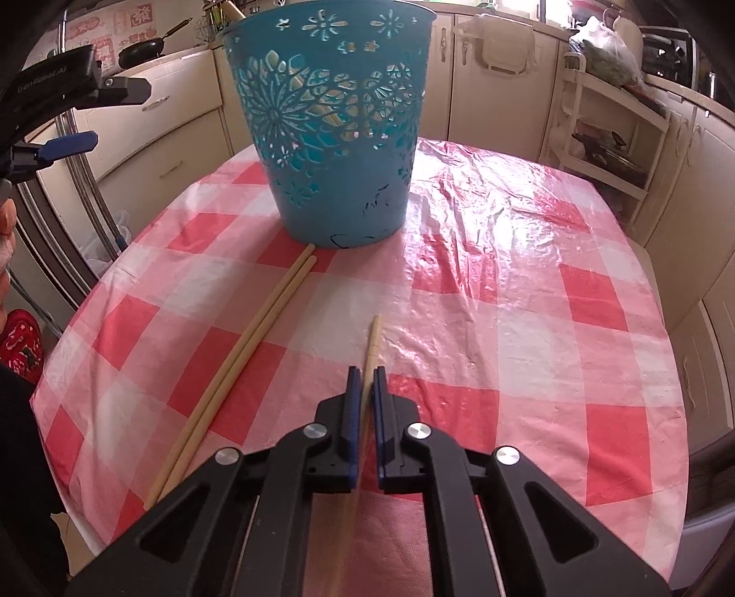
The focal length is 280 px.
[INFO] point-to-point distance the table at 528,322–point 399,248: 9.8 centimetres
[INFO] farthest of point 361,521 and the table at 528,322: the table at 528,322
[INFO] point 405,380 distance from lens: 12.9 centimetres
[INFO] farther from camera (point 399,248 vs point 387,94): point 399,248
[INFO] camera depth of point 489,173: 26.6 centimetres
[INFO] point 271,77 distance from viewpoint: 9.5 centimetres
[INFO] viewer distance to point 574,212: 22.1 centimetres
